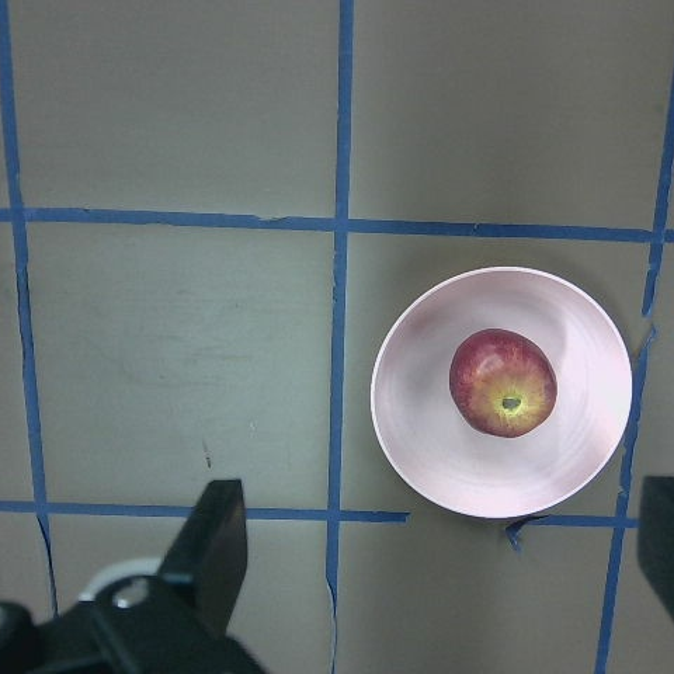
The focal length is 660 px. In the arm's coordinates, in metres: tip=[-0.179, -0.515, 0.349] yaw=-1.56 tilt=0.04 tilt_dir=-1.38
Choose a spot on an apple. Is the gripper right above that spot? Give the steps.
Apple: pixel (501, 375)
Going straight down, the gripper lands at: (401, 295)
Offset right in the picture: about 0.064 m
Offset up in the picture: about -0.045 m
Picture right, in the arm's axes = (cos(yaw), sin(yaw)) = (cos(-1.56), sin(-1.56)) = (0.011, -1.000)
Picture up, in the arm's axes = (-sin(yaw), cos(yaw)) = (1.000, 0.011)
Move = offset right * picture right + offset up * picture up = 0.064 * (0.011, -1.000) + (-0.045) * (1.000, 0.011) = (-0.044, -0.064) m
New position = tip + move = (-0.179, -0.515) + (-0.044, -0.064) = (-0.223, -0.579) m
Distance to move = sqrt((-0.044)^2 + (-0.064)^2) = 0.078 m
Lined up (within 0.02 m)? 0.078 >= 0.02, so no
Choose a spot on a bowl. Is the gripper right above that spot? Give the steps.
Bowl: pixel (476, 473)
Going straight down, the gripper lands at: (401, 295)
Offset right in the picture: about 0.056 m
Offset up in the picture: about -0.144 m
Picture right, in the arm's axes = (cos(yaw), sin(yaw)) = (cos(-1.56), sin(-1.56)) = (0.011, -1.000)
Picture up, in the arm's axes = (-sin(yaw), cos(yaw)) = (1.000, 0.011)
Move = offset right * picture right + offset up * picture up = 0.056 * (0.011, -1.000) + (-0.144) * (1.000, 0.011) = (-0.143, -0.058) m
New position = tip + move = (-0.179, -0.515) + (-0.143, -0.058) = (-0.322, -0.573) m
Distance to move = sqrt((-0.143)^2 + (-0.058)^2) = 0.154 m
Lined up (within 0.02 m)? 0.154 >= 0.02, so no
